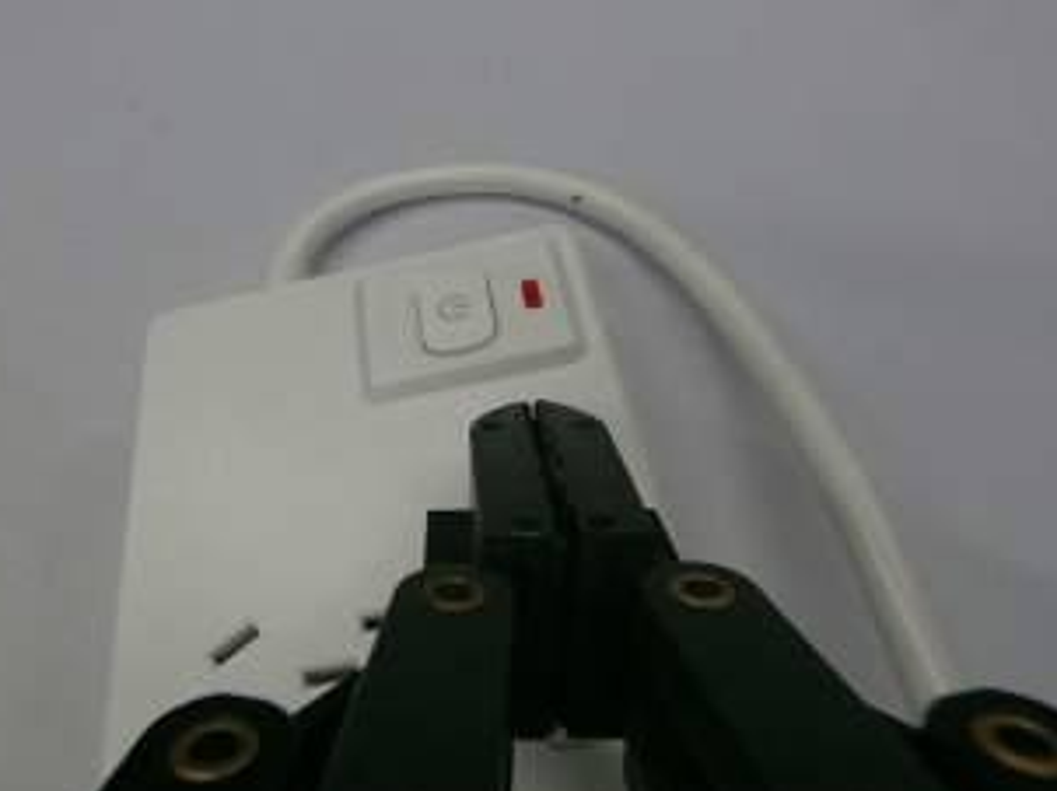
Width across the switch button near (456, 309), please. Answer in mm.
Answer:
Maybe 13 mm.
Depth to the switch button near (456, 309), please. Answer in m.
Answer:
0.134 m, roughly.
